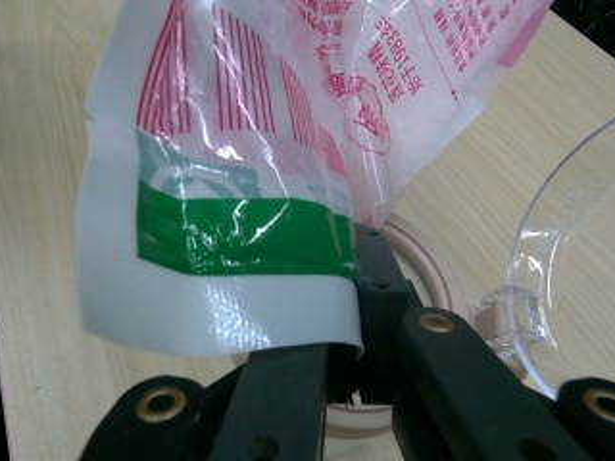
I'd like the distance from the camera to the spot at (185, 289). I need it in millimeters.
73 millimeters
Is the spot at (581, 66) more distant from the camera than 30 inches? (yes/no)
no
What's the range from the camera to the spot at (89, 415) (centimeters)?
18.4 centimeters
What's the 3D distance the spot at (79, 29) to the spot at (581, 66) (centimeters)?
48.3 centimeters
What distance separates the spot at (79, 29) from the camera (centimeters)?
33.2 centimeters
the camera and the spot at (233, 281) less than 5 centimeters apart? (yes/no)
no
